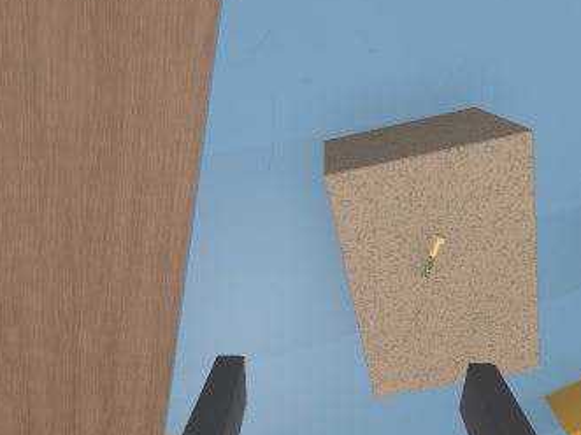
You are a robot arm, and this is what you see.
To land the fingertips on the spot at pixel (516, 197), translate the gripper 9cm right, 2cm up and 12cm forward.
Moving straight along its axis, the tool tip reaches the level of the box at (478, 258) after 12cm.
The bolt at (432, 255) lies ahead of the gripper tips, along the gripper axis, by 11cm.
Relative to my fingers, the bolt at (432, 255) is on my right.
